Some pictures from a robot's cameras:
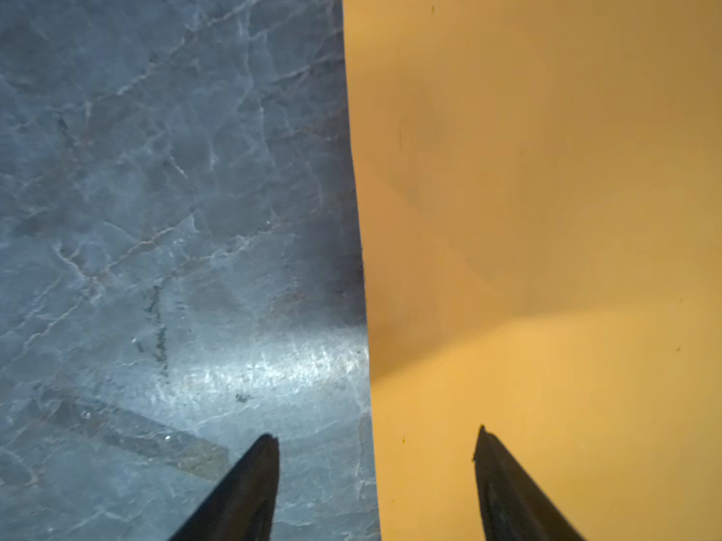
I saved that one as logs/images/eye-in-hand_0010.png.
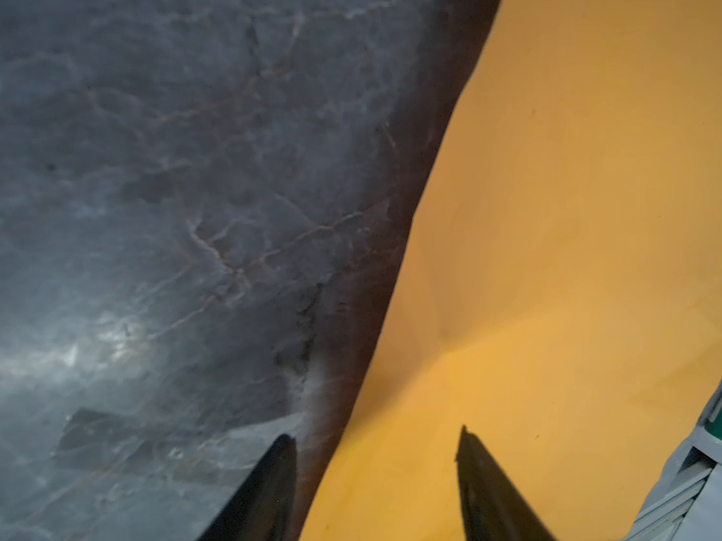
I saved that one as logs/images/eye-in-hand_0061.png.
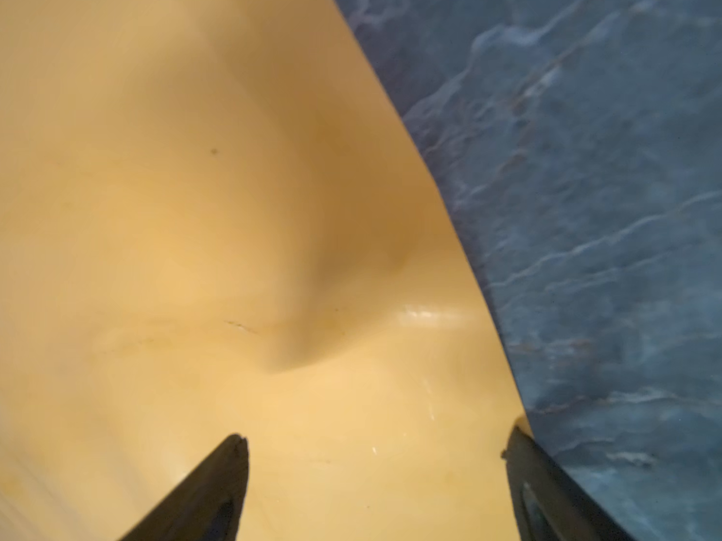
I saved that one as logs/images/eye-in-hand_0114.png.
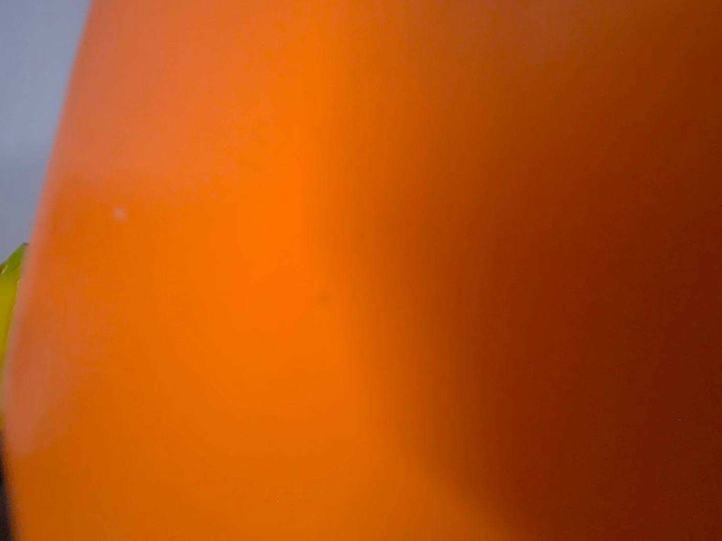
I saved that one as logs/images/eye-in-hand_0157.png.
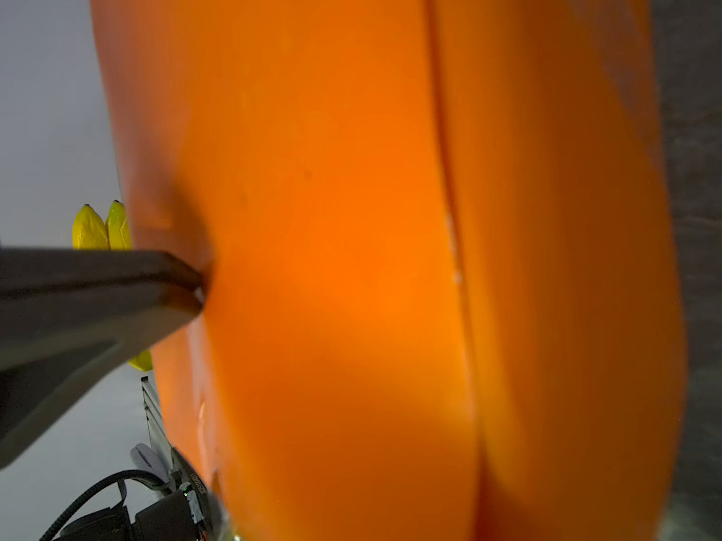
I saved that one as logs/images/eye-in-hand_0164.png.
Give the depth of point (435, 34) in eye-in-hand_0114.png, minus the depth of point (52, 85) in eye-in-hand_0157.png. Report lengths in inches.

-14.9 in

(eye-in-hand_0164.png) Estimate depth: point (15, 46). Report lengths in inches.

Around 19.1 in

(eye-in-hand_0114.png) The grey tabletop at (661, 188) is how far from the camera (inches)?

Around 2.4 in

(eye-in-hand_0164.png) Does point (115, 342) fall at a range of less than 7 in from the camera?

Yes

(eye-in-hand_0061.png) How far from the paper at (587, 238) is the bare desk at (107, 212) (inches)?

Around 5.7 in

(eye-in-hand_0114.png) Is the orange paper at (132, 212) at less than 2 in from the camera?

No

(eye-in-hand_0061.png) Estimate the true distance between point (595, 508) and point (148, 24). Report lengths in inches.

Around 13.7 in

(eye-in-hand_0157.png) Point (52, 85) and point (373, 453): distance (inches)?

Around 24.0 in

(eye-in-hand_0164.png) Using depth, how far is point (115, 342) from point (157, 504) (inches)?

Around 17.5 in

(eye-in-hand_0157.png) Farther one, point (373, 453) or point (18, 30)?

Point (18, 30)

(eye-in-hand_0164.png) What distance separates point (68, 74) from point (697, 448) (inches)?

Around 29.7 in

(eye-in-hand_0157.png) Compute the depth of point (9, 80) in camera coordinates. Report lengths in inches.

Around 16.5 in

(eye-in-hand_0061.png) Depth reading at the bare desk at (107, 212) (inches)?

Around 2.8 in

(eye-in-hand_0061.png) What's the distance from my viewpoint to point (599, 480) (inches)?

Around 8.7 in

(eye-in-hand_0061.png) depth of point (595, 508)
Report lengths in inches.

Around 9.4 in

